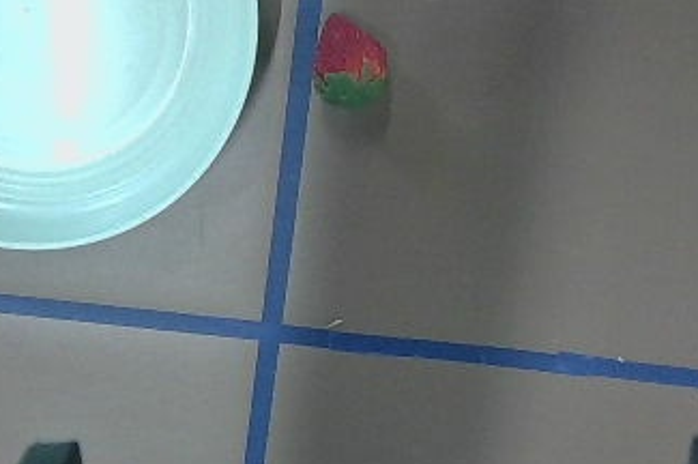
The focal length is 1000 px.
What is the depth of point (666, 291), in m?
0.461
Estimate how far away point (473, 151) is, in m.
0.440
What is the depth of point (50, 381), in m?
0.482
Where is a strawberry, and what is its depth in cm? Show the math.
Pixel: (349, 63)
Edges: (351, 22), (351, 106)
Size in pixels = 106 − 22 = 84 px
Physical size ≈ 3.5 cm
Distance from the camera = focal length × physical size ÷ size in pixels = 1000 × 3.5 ÷ 84 = 41.7 cm
